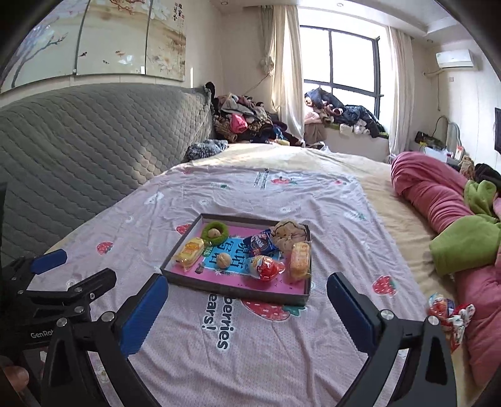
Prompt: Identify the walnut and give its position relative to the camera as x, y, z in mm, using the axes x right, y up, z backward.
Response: (-51, -87, -396)

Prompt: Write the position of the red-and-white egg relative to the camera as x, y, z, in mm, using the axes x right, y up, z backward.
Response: (31, -92, -347)

